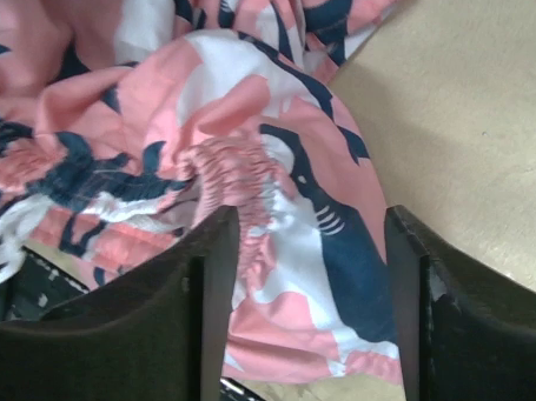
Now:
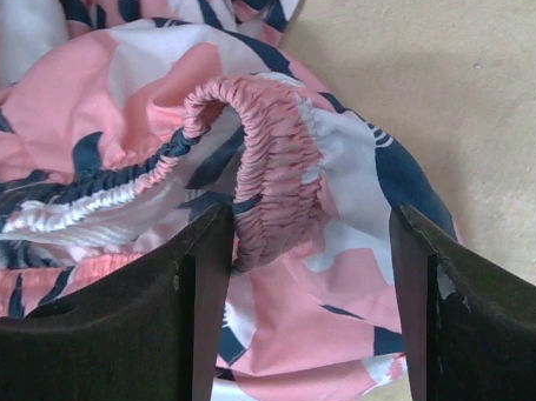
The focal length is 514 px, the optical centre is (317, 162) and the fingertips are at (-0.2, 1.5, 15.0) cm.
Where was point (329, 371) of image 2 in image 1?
[295, 354]
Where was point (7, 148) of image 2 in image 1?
[111, 124]
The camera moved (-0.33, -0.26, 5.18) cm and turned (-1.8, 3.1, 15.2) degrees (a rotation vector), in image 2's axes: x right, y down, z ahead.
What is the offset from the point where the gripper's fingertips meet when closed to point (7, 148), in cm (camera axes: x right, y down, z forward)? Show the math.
In image 1: (111, 124)
Lens distortion: small
Without the rotation = (111, 124) rotated by (1.8, -3.1, -15.2) degrees = (73, 167)
Disparity in x = 73 - 7 = 66 px
Pixels from centre = 73 - 317 = -244 px
Depth = (focal length * move right - pixels from centre * move ahead) / disparity = (514 * (-0.33) - (-244) * 5.18) / 66 = (-169.62 - (-1263.92)) / 66 = 1094.3 / 66 = 16.6 cm
Right of the camera ~ -10.2 cm
Down from the camera ~ -0.5 cm
Offset = (right, down, depth) - fingertips = (-10.2, -0.5, 16.6) - (-0.2, 1.5, 15.0) = (-10.0, -2.0, 1.6) cm
Is that point where the fingertips would close? no
